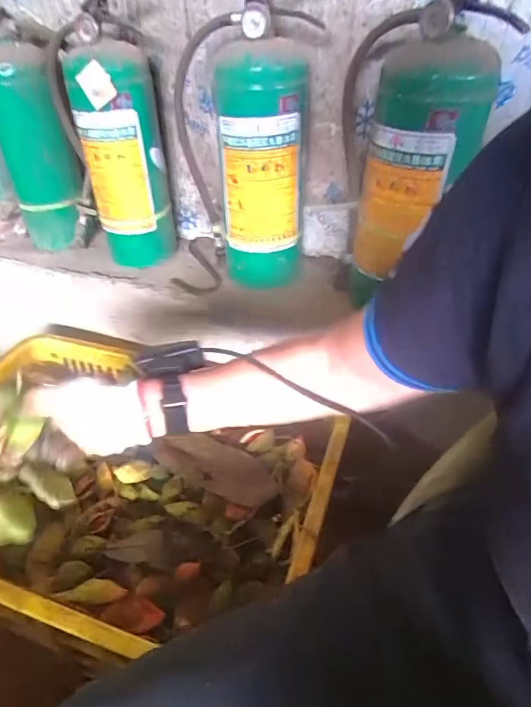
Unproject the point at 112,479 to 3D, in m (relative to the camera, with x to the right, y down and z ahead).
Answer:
(-0.225, 0.186, 0.643)

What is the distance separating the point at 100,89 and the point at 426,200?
49.1 cm

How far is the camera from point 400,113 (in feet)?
1.773

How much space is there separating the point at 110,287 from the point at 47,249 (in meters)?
0.222

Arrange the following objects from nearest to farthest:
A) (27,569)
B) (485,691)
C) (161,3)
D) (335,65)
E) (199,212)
(485,691) → (27,569) → (335,65) → (161,3) → (199,212)

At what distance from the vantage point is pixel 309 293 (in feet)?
2.487

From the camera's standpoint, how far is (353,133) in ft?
2.341

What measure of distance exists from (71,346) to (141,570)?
1.517 ft

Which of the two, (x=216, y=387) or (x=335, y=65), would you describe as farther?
(x=335, y=65)

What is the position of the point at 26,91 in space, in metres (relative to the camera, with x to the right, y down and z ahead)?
(-0.399, -0.435, 0.739)

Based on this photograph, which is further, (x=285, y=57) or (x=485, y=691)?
(x=285, y=57)

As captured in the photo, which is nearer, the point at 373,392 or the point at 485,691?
the point at 485,691

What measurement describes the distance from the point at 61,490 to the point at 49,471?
0.081ft

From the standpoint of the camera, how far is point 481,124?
0.526m

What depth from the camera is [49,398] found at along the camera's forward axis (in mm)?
429

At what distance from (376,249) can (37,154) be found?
25.92 inches

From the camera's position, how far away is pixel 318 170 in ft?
2.513

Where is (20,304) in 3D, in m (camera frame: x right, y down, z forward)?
(-0.547, -0.108, 0.975)

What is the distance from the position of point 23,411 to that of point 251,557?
0.328 m

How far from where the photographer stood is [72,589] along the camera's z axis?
19.46 inches

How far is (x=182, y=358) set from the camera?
1.530 feet

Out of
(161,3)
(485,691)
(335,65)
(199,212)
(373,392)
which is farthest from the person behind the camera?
(199,212)

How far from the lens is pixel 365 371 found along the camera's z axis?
16.52 inches
